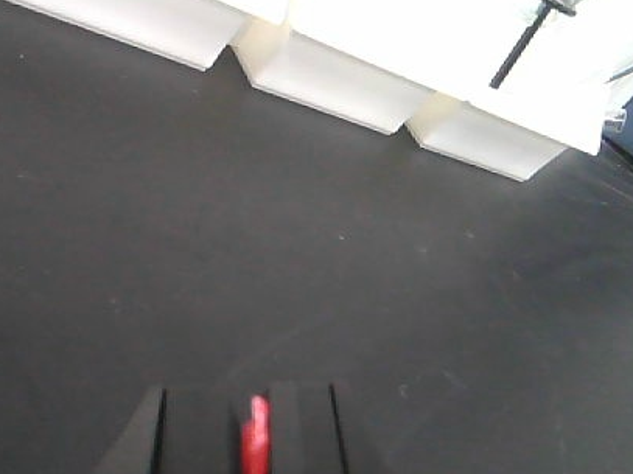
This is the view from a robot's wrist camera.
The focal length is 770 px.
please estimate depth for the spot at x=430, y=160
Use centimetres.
56.1
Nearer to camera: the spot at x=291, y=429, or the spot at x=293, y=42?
spot at x=291, y=429
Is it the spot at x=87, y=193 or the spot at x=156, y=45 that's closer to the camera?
spot at x=87, y=193
